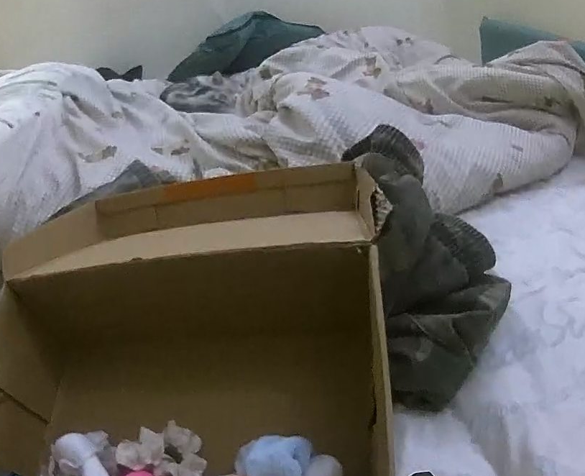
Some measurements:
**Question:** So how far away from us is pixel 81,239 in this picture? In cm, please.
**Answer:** 43.0

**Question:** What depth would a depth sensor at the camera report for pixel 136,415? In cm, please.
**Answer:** 31.3

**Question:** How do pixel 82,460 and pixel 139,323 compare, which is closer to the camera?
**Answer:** pixel 82,460

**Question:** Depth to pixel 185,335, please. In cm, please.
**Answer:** 35.4

